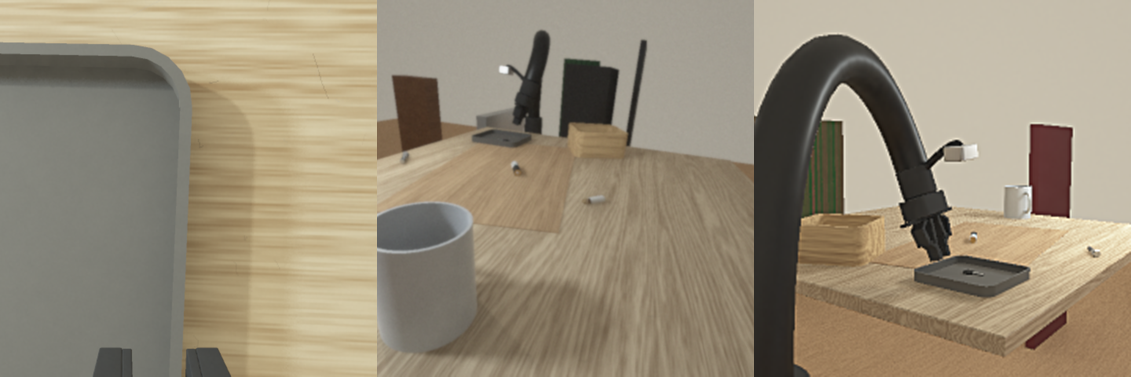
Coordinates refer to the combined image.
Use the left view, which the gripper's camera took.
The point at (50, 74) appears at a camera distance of 8.4in.
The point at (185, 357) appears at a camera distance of 8.4in.
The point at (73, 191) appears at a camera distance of 8.3in.
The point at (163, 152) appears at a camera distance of 8.4in.
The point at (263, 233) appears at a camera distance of 8.5in.
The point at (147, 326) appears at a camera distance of 8.2in.
